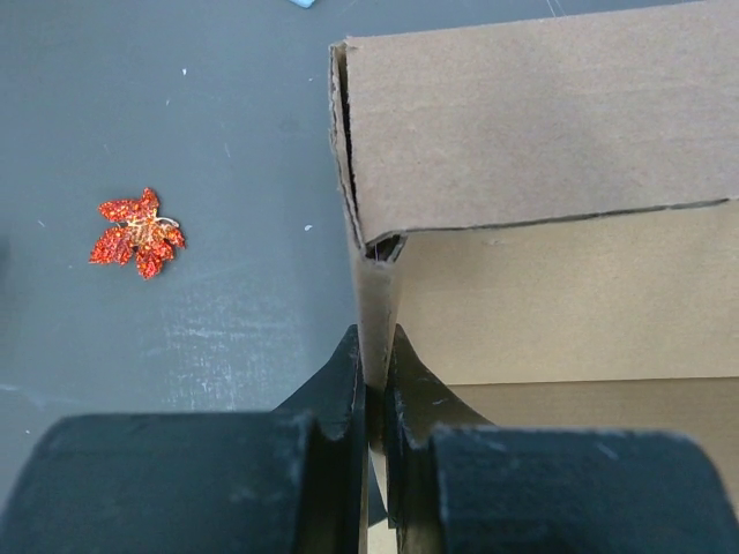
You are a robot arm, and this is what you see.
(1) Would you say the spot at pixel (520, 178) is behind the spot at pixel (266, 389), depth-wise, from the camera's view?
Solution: no
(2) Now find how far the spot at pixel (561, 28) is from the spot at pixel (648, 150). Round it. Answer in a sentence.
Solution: The spot at pixel (648, 150) and the spot at pixel (561, 28) are 3 centimeters apart.
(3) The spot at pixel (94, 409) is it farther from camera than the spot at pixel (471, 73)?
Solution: yes
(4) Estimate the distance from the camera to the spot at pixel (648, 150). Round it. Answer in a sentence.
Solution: The z-distance from the camera to the spot at pixel (648, 150) is 8 centimeters.
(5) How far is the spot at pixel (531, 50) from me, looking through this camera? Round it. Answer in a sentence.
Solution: The estimated depth of the spot at pixel (531, 50) from the camera is 9 centimeters.
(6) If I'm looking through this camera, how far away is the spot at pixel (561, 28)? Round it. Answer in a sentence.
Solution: The camera sees the spot at pixel (561, 28) at a depth of 9 centimeters.
